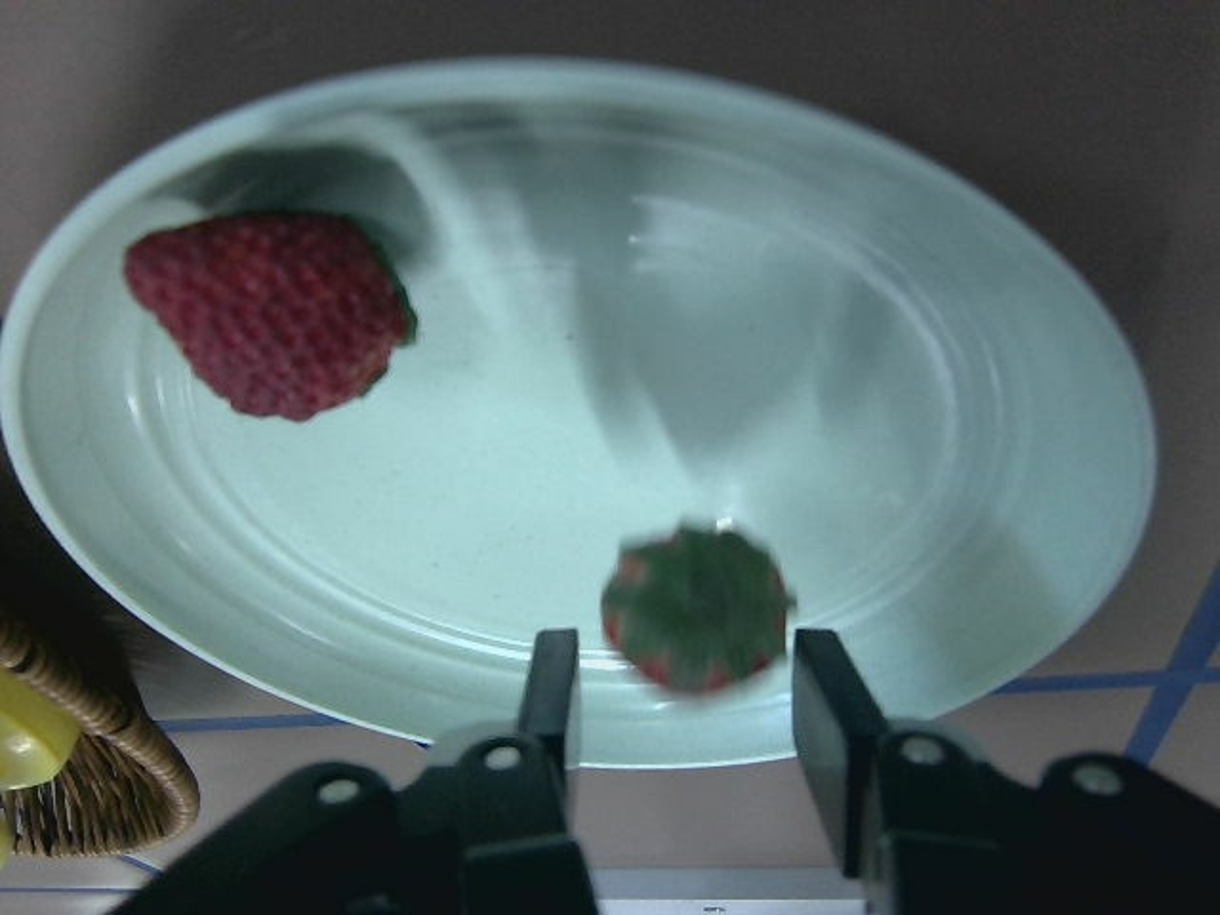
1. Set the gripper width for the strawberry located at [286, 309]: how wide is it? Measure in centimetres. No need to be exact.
approx. 3 centimetres
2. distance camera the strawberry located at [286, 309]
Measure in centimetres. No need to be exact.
approx. 12 centimetres
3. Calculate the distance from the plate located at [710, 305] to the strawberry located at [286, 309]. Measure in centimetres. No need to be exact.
approx. 6 centimetres
